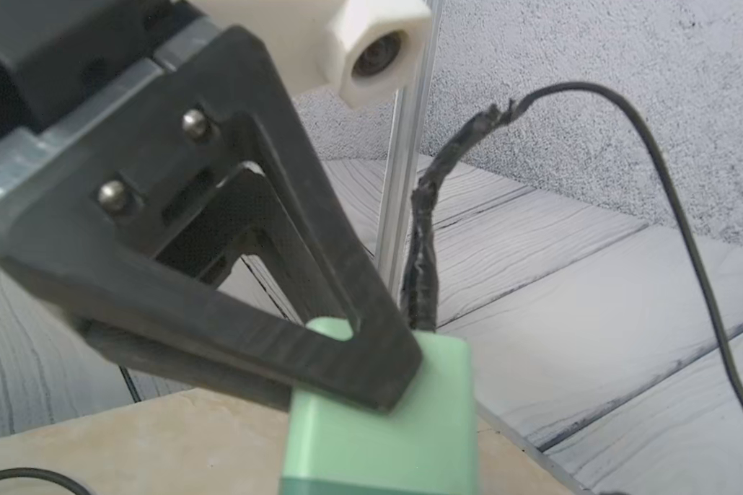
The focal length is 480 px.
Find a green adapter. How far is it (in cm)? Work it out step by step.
Position in the image: (381, 475)
Edge pixels: (287, 442), (477, 458)
Span in pixels = √((477 − 287)² + (458 − 442)²) = 191 px
Physical span ≈ 3.9 cm
Depth = focal length × physical span ÷ span in pixels = 480 × 3.9 ÷ 191 = 9.8 cm
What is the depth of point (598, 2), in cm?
48.5
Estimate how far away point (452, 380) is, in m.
0.10
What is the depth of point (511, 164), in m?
0.58
